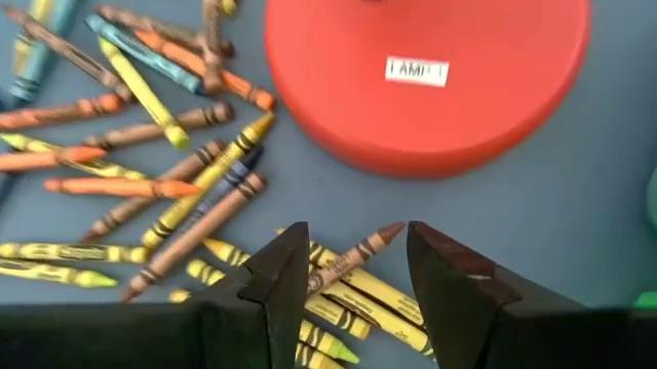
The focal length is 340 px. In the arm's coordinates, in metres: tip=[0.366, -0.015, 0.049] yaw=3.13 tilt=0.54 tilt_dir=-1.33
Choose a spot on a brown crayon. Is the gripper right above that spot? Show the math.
Brown crayon: pixel (354, 257)
Where the gripper would land: (367, 240)
Offset right in the picture ≈ -0.006 m
Offset up in the picture ≈ -0.008 m
Picture right, in the arm's axes = (cos(yaw), sin(yaw)) = (cos(3.13), sin(3.13)) = (-1.000, 0.012)
Picture up, in the arm's axes = (-sin(yaw), cos(yaw)) = (-0.012, -1.000)
Move = offset right × picture right + offset up × picture up = -0.006 × (-1.000, 0.012) + (-0.008) × (-0.012, -1.000) = (0.006, 0.008) m
Goal = tip + move = (0.366, -0.015) + (0.006, 0.008) = (0.372, -0.007) m
Length of the move = √(0.006² + 0.008²) = 0.010 m
Lined up (within 0.02 m)? 0.010 < 0.02, so yes
